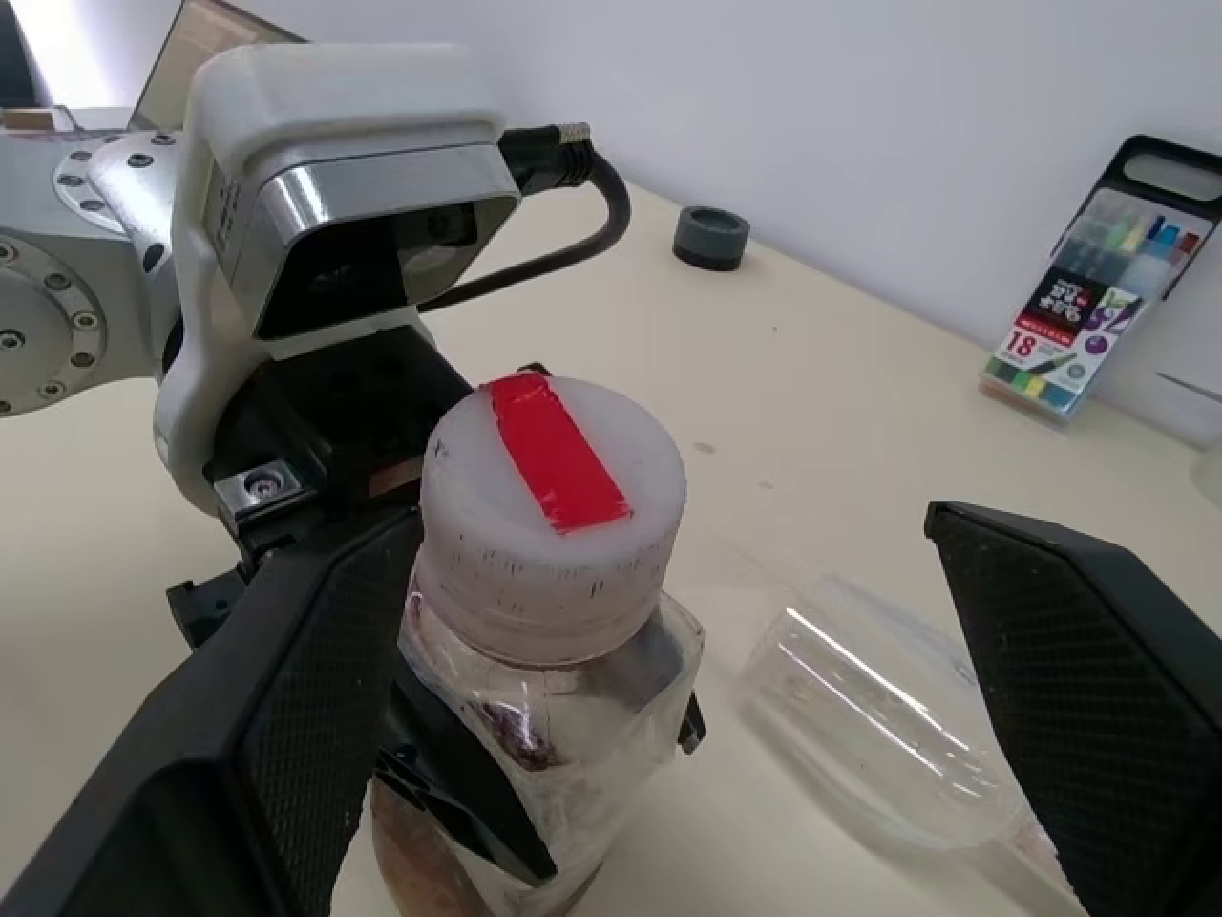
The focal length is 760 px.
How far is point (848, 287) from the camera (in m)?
0.683
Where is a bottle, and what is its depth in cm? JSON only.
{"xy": [545, 631], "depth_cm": 10.8}
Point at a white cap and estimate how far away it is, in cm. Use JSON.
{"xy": [531, 593], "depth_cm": 10.2}
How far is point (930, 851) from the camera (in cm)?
24.8
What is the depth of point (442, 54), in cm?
11.6
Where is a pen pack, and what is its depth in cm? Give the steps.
Pixel: (1142, 224)
Edge pixels: (1024, 404), (1193, 150)
Span in the image = √((1193 − 1024)² + (404 − 150)²) = 305 px
True span ≈ 20.6 cm
Distance from the camera = focal length × true span / span in the image = 760 × 20.6 / 305 = 51.3 cm
